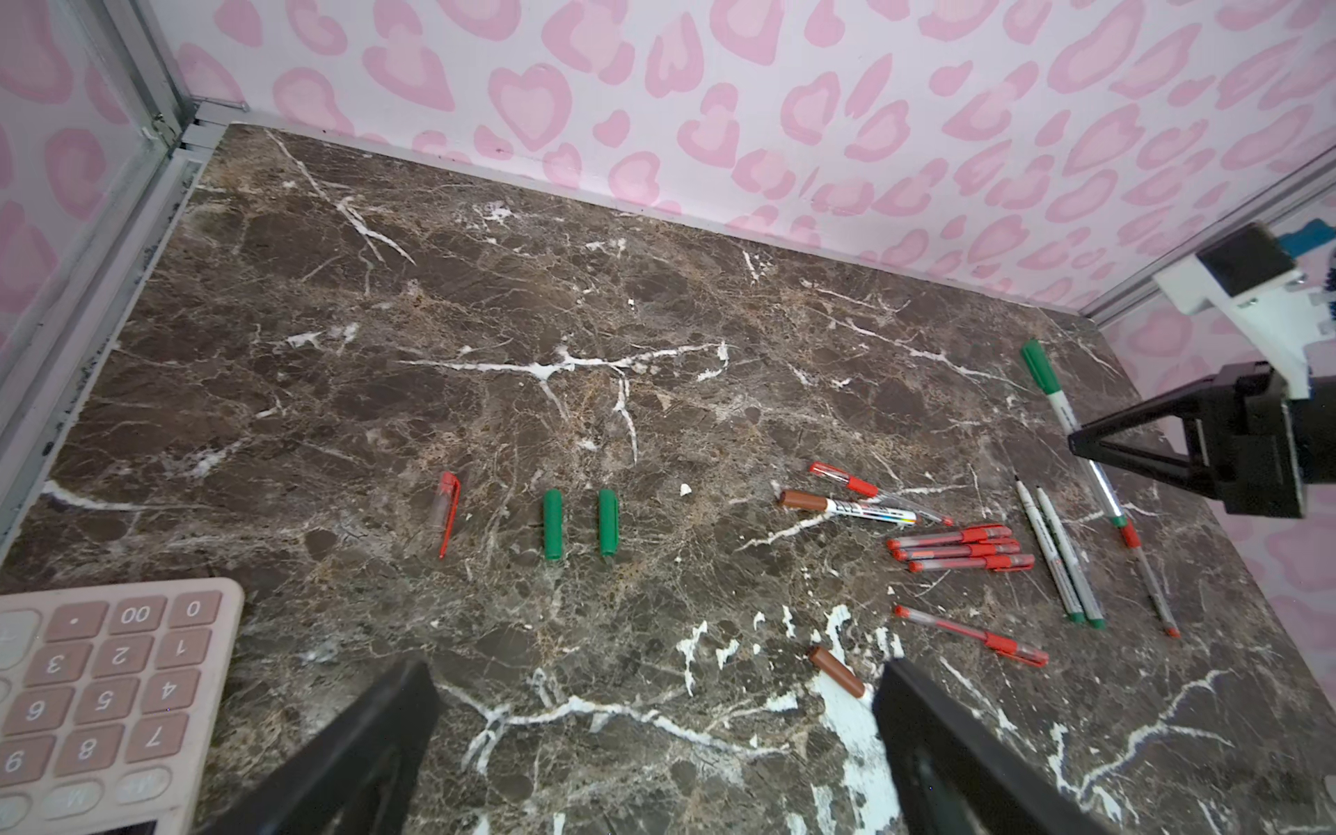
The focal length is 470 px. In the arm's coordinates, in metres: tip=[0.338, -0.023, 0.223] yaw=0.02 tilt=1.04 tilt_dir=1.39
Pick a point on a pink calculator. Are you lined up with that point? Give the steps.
Pink calculator: pixel (113, 656)
Spot straight below the gripper: (524, 708)
Error right in the picture ≈ -0.188 m
Error up in the picture ≈ 0.019 m
Picture right, in the arm's axes = (cos(yaw), sin(yaw)) = (cos(0.02), sin(0.02)) = (1.000, 0.020)
Picture up, in the arm's axes = (-sin(yaw), cos(yaw)) = (-0.020, 1.000)
Move = error right × picture right + error up × picture up = -0.188 × (1.000, 0.020) + 0.019 × (-0.020, 1.000) = (-0.188, 0.015) m
Goal = tip + move = (0.338, -0.023) + (-0.188, 0.015) = (0.150, -0.008) m
Distance to move = √((-0.188)² + 0.015²) = 0.189 m
Lined up (within 0.02 m)? 0.189 ≥ 0.02, so no
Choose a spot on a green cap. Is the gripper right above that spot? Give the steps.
Green cap: pixel (554, 494)
Spot straight below the gripper: (524, 708)
Error right in the picture ≈ 0.002 m
Error up in the picture ≈ 0.117 m
Picture right, in the arm's axes = (cos(yaw), sin(yaw)) = (cos(0.02), sin(0.02)) = (1.000, 0.020)
Picture up, in the arm's axes = (-sin(yaw), cos(yaw)) = (-0.020, 1.000)
Move = error right × picture right + error up × picture up = 0.002 × (1.000, 0.020) + 0.117 × (-0.020, 1.000) = (0.000, 0.117) m
Goal = tip + move = (0.338, -0.023) + (0.000, 0.117) = (0.338, 0.094) m
Distance to move = √(0.000² + 0.117²) = 0.117 m
Lined up (within 0.02 m)? 0.117 ≥ 0.02, so no
